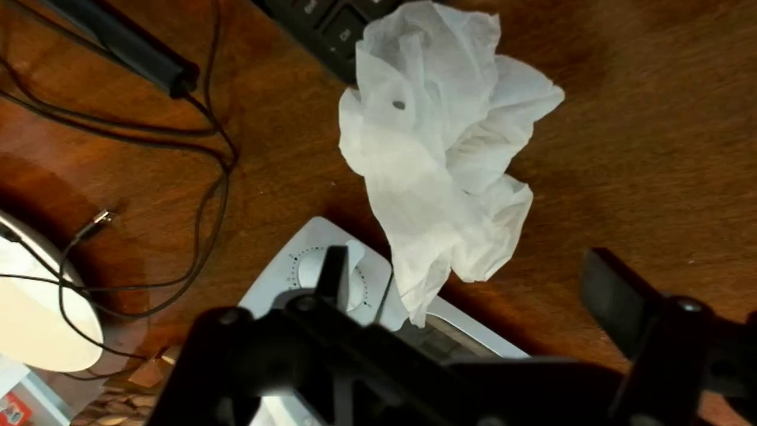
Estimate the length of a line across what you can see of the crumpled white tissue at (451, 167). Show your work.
True size: about 11.1 cm
Endpoints: (340, 133), (532, 193)
Size in the image = sqrt((532 - 340)^2 + (193 - 133)^2) = 201 px
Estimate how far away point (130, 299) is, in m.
0.402
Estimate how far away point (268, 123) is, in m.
0.272
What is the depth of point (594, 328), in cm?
28.9
